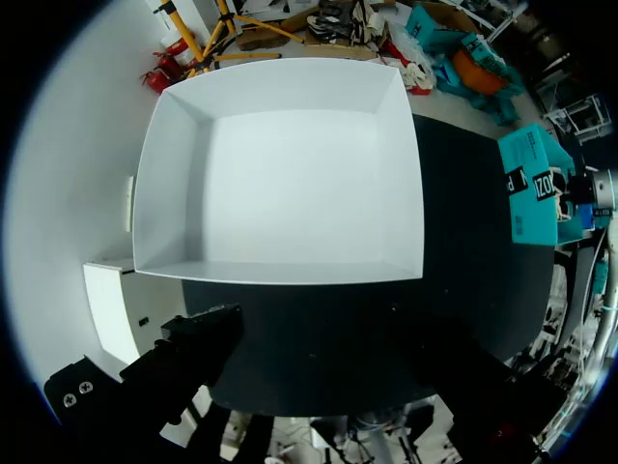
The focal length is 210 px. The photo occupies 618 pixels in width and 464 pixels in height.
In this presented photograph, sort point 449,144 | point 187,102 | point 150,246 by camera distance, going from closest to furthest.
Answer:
1. point 150,246
2. point 187,102
3. point 449,144

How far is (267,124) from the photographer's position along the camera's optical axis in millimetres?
341

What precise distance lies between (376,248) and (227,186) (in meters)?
0.290

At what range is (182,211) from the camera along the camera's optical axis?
32.8 centimetres

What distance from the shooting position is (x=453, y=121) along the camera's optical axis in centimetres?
102.6

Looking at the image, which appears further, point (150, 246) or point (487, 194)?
point (487, 194)

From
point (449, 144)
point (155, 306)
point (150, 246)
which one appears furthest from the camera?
point (155, 306)

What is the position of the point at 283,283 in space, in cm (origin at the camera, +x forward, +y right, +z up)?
(20.9, -3.3, -4.9)

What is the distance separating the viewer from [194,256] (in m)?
0.343

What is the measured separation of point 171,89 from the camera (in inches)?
8.36

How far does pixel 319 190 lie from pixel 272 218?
9.3cm

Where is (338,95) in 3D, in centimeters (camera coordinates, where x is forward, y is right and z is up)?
(29.4, 4.2, 24.9)

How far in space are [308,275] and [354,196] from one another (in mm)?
170

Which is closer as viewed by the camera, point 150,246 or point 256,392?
point 150,246

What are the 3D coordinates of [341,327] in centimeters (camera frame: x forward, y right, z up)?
(34.6, 4.9, -16.4)

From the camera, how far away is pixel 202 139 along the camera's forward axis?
340mm

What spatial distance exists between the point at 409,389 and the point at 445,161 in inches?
20.70

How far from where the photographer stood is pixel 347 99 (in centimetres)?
30.5

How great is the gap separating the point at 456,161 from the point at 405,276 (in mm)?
322

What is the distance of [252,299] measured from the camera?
0.345m

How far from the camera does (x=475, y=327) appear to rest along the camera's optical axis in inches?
13.75

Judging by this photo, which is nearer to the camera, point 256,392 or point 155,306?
point 256,392

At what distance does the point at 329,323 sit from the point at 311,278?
161mm
